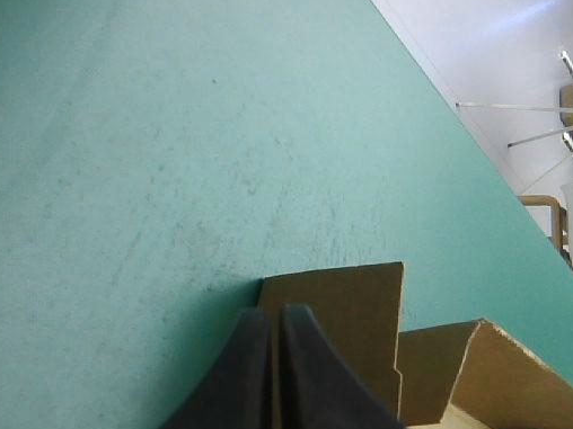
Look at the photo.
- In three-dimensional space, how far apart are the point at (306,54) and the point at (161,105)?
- About 18.2 cm
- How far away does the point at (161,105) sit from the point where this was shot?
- About 34.8 cm
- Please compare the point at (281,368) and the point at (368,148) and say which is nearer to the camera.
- The point at (281,368)
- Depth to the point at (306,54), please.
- About 48.5 cm
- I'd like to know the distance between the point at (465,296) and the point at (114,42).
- About 43.7 cm
